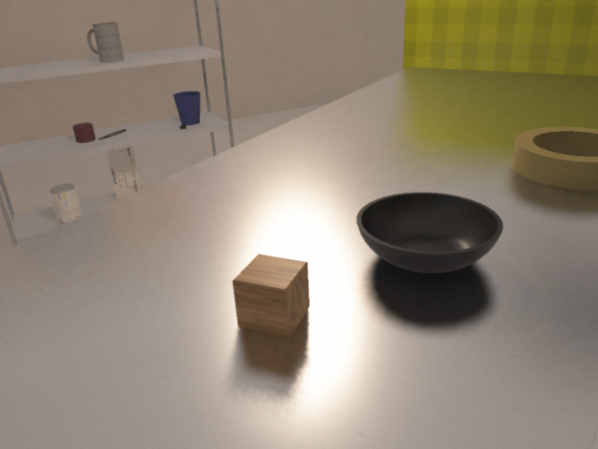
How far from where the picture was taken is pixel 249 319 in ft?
0.932

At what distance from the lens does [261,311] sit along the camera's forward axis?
0.912 feet

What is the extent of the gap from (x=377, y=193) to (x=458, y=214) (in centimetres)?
9.8

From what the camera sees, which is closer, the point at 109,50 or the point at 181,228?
the point at 181,228

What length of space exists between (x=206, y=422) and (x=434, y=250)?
0.623 ft

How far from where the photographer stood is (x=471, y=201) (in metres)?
0.360

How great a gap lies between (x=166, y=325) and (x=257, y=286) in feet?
0.207

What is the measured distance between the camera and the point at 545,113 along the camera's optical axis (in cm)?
65.2

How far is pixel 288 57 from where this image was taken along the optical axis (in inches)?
146.87

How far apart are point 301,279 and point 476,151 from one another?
328 mm

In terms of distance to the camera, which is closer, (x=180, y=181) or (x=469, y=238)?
(x=469, y=238)

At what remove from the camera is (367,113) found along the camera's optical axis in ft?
2.282

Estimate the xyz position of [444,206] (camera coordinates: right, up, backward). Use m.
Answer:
(0.103, 0.013, -0.373)

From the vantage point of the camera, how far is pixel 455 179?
471 millimetres

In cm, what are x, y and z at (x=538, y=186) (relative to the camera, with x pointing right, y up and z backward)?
(20.4, 3.2, -44.7)

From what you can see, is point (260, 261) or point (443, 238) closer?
point (260, 261)

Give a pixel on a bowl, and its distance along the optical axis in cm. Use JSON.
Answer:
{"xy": [429, 230], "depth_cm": 37.1}

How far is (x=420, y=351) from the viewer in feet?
0.870
